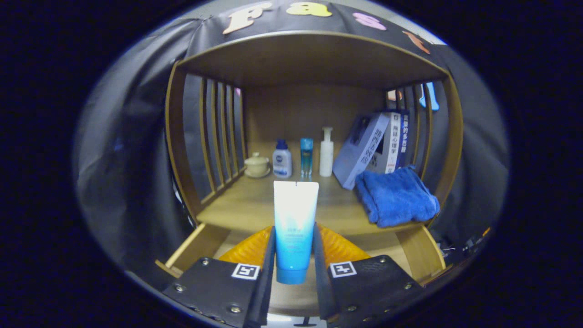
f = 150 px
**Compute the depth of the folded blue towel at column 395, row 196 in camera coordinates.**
23.6 centimetres.

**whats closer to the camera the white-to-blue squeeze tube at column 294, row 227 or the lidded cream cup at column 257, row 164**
The white-to-blue squeeze tube.

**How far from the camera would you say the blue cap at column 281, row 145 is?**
45.0 centimetres.

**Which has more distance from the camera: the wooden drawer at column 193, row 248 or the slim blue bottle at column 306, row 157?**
The slim blue bottle.

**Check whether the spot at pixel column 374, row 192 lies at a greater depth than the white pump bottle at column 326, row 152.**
Nope.

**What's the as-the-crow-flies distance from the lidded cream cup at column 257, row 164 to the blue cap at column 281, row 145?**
10.4 centimetres.

